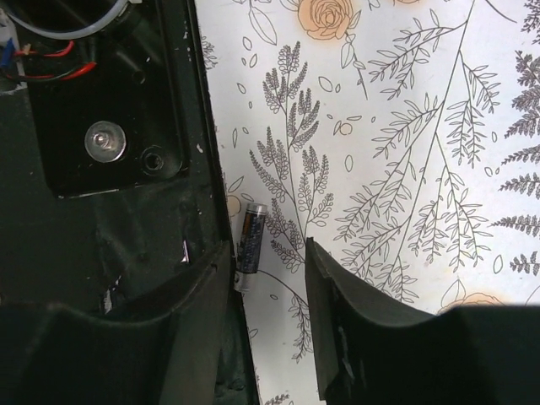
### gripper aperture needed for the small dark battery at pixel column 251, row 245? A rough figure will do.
1 cm

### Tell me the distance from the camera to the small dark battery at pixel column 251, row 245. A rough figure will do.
16 cm

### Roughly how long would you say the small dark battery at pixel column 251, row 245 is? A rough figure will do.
4 cm

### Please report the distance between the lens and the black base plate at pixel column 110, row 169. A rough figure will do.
16 cm

